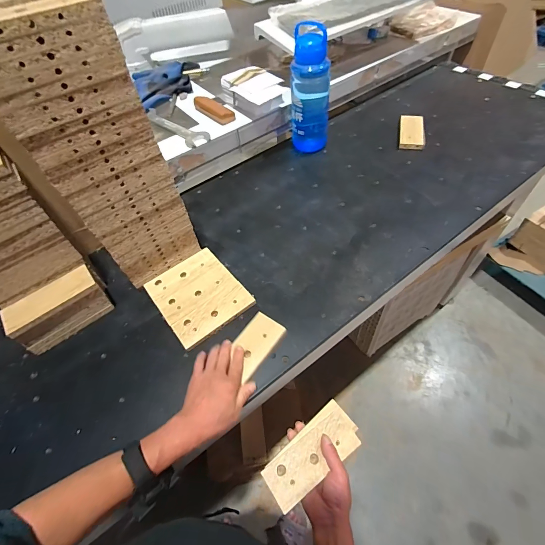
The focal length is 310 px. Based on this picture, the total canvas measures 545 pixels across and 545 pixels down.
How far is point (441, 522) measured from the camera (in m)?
1.082

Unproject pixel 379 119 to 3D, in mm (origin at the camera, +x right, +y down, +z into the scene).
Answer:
(351, -503, 1009)

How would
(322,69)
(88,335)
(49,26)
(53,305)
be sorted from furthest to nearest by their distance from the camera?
(322,69) > (88,335) > (53,305) > (49,26)

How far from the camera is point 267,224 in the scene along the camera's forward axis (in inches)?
30.47

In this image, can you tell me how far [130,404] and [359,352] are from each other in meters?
1.093

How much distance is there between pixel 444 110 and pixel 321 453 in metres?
1.066

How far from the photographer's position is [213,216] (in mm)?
789

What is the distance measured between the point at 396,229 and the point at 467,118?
531 millimetres

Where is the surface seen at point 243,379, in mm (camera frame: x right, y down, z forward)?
(-52, 189, 542)

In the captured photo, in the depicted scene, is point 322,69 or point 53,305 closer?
point 53,305

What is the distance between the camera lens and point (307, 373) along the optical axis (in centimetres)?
131.4

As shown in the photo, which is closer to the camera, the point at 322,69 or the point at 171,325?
the point at 171,325

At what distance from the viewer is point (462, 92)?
103.3cm

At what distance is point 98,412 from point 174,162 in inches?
23.12

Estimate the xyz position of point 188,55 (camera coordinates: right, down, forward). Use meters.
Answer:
(-0.313, -0.808, 1.146)

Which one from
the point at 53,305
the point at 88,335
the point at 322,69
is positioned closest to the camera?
the point at 53,305

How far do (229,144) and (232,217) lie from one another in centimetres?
23.0

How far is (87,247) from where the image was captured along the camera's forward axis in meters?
0.757

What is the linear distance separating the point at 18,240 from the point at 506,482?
165.9 centimetres

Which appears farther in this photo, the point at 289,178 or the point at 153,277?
the point at 289,178

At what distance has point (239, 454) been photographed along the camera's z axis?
3.681 ft

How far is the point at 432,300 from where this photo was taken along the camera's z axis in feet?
4.420

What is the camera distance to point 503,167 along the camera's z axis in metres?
0.800
